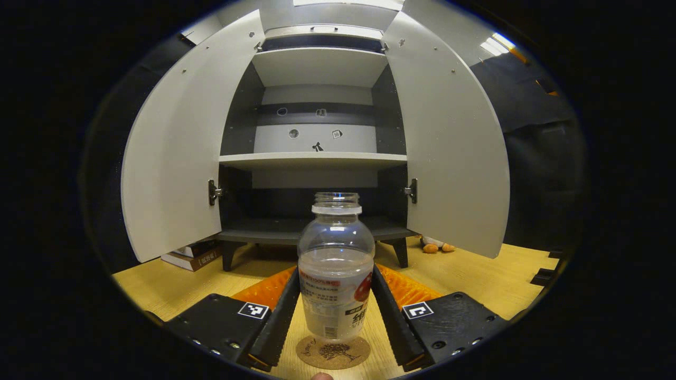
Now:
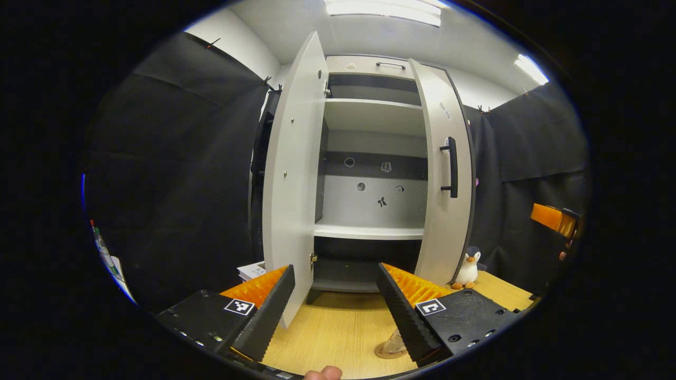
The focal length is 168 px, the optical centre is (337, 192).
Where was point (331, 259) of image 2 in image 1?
[264, 217]
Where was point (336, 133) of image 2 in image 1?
[270, 89]
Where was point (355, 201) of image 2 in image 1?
[287, 148]
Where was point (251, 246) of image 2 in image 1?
hidden
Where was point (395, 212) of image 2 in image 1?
hidden
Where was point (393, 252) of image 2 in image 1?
hidden
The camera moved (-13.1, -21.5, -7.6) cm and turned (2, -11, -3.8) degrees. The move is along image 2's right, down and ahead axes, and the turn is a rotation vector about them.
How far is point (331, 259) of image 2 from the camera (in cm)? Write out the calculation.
In image 1: (264, 217)
Lens distortion: too large to triangulate
Estimated depth ≈ 66.7 cm
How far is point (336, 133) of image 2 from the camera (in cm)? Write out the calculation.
In image 1: (270, 89)
Lens distortion: too large to triangulate
Estimated depth ≈ 70.2 cm
